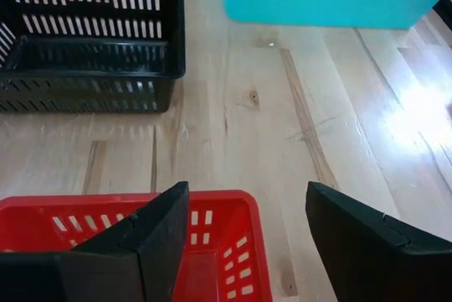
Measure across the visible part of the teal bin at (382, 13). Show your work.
Actual size ≈ 22.9 cm
Edge pixels: (227, 14), (424, 14)
Size in the image = 424 − 227 = 197 px
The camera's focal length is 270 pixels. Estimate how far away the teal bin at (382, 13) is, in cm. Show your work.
Depth = focal length × actual size / size in the image = 270 × 22.9 / 197 = 31.4 cm
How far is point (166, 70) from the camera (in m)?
0.24
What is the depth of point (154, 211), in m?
0.08
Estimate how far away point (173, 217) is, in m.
0.08
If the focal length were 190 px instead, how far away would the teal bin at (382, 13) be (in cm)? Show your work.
Depth = focal length × actual size / size in the image = 190 × 22.9 / 197 = 22.1 cm
